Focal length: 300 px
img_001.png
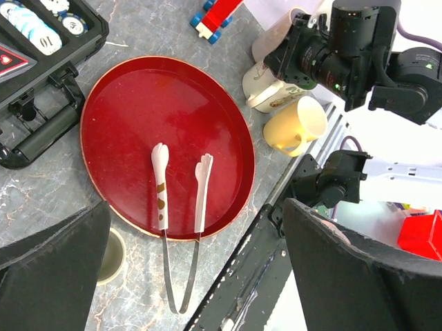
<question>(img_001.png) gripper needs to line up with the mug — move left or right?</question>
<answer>right</answer>
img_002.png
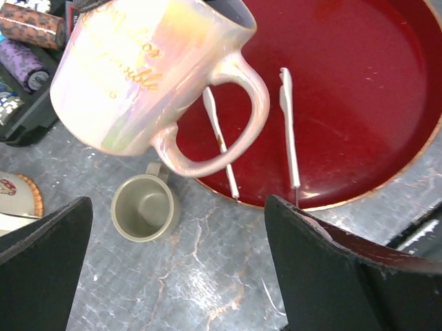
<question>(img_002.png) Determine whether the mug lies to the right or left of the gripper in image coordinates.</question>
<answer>left</answer>
